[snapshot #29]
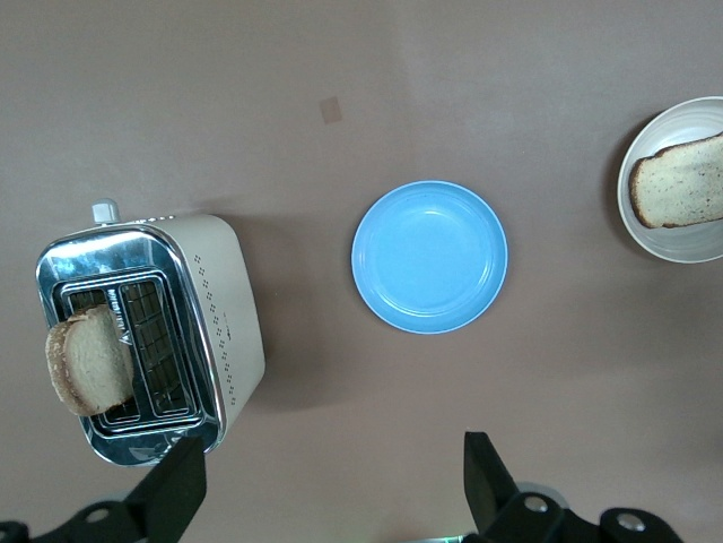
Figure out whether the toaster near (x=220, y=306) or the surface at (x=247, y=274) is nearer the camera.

The toaster near (x=220, y=306)

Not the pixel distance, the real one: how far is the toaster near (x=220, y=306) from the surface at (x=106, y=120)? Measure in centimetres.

30.8 cm

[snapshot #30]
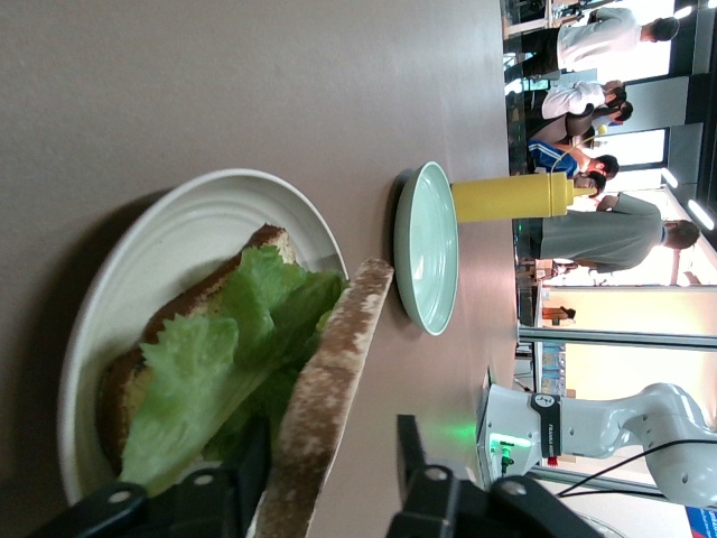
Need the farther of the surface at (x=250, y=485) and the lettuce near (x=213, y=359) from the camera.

The lettuce near (x=213, y=359)

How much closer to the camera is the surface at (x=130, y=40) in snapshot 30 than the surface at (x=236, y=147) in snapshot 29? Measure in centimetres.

37.9 cm

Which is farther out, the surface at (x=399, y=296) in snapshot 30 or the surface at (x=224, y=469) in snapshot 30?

The surface at (x=399, y=296) in snapshot 30

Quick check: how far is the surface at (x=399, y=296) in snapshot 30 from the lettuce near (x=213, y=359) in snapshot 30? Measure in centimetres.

32.9 cm

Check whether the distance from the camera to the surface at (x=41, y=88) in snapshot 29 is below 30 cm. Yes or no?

No

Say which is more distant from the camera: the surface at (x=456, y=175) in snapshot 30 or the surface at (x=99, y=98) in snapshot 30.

The surface at (x=456, y=175) in snapshot 30

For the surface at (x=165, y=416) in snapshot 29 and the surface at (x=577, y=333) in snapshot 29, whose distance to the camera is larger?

The surface at (x=577, y=333) in snapshot 29

